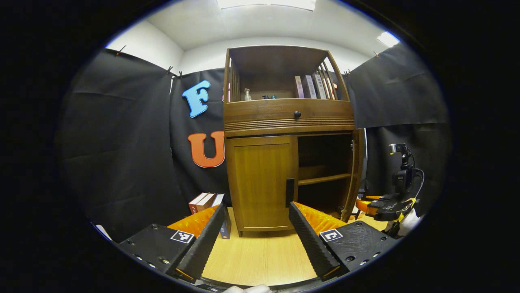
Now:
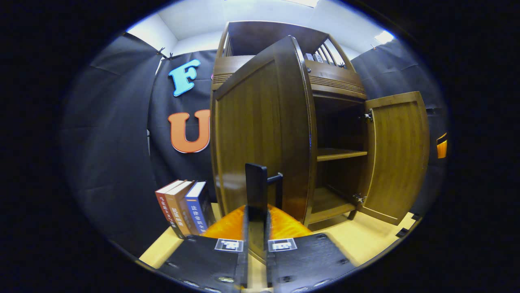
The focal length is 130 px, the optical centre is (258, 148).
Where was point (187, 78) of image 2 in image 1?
[200, 100]
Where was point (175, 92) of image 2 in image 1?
[191, 114]
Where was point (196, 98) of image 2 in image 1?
[210, 119]
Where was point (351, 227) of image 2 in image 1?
hidden
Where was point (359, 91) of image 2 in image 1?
[347, 123]
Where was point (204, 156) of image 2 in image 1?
[221, 170]
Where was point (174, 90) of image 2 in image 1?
[189, 112]
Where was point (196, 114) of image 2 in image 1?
[212, 134]
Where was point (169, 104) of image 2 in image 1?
[187, 124]
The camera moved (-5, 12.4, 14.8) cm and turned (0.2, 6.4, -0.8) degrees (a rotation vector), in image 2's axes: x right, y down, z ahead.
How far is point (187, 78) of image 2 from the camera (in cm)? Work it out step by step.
In image 1: (200, 100)
Lens distortion: too large to triangulate
Depth by eye ~ 68.5 cm
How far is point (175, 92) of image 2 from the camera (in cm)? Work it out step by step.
In image 1: (191, 114)
Lens distortion: too large to triangulate
Depth by eye ~ 67.5 cm
